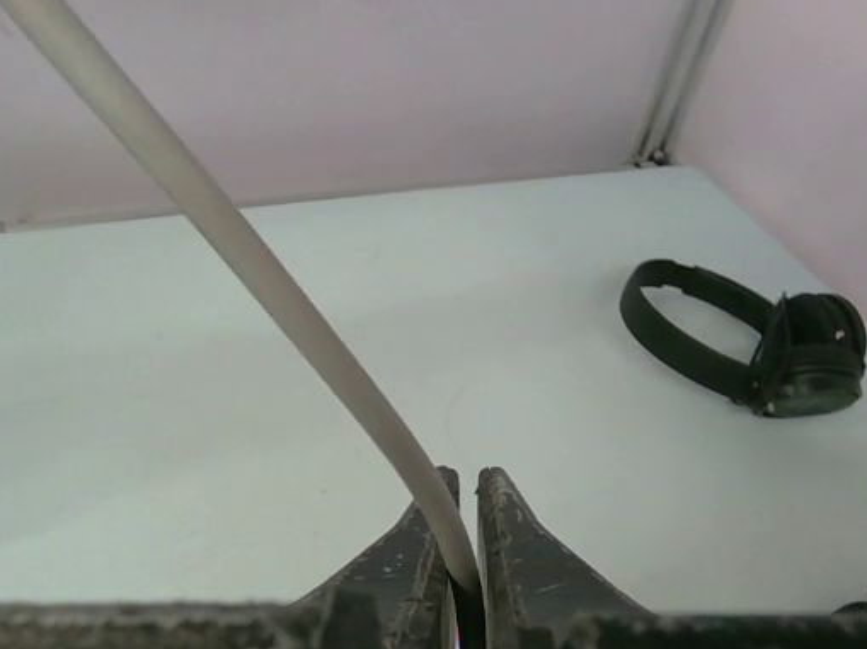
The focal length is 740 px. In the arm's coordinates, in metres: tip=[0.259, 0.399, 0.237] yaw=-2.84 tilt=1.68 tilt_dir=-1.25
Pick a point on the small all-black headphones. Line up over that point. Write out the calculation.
Small all-black headphones: pixel (801, 373)
Going straight down, the gripper lands: below the image
Gap right in the image: about 0.243 m
Gap up in the image: about 0.248 m
Image right, in the arm's axes = (cos(yaw), sin(yaw)) = (cos(-2.84), sin(-2.84)) = (-0.955, -0.297)
Image up, in the arm's axes = (-sin(yaw), cos(yaw)) = (0.297, -0.955)
Move = gap right * image right + gap up * image up = 0.243 * (-0.955, -0.297) + 0.248 * (0.297, -0.955) = (-0.158, -0.309) m
Goal = tip + move = (0.259, 0.399) + (-0.158, -0.309) = (0.101, 0.090) m
Length of the move = sqrt((-0.158)^2 + (-0.309)^2) = 0.347 m
Lined up to begin with (within 0.02 m)? 0.347 >= 0.02, so no
